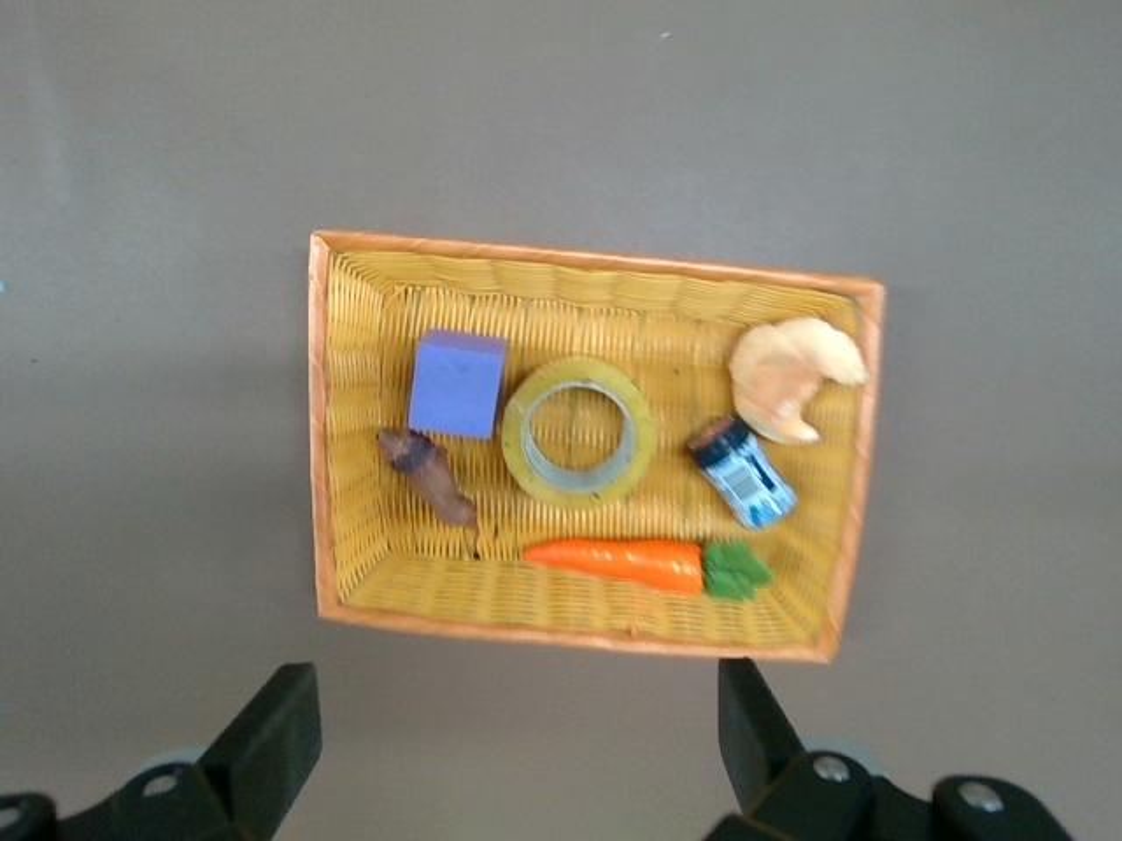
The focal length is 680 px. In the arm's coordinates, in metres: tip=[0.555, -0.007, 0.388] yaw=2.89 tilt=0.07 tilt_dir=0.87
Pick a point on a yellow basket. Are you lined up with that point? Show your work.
Yellow basket: at (596, 263)
Where the gripper would land: (561, 413)
Gap right in the image ≈ 0.026 m
Gap up in the image ≈ 0.110 m
Image right, in the arm's axes = (cos(yaw), sin(yaw)) = (cos(2.89), sin(2.89)) = (-0.969, 0.249)
Image up, in the arm's axes = (-sin(yaw), cos(yaw)) = (-0.249, -0.969)
Move = gap right * image right + gap up * image up = 0.026 * (-0.969, 0.249) + 0.110 * (-0.249, -0.969) = (-0.053, -0.100) m
Target = tip + move = (0.555, -0.007) + (-0.053, -0.100) = (0.502, -0.107) m
Distance to move = sqrt((-0.053)^2 + (-0.100)^2) = 0.113 m
Lined up (within 0.02 m)? 0.113 >= 0.02, so no
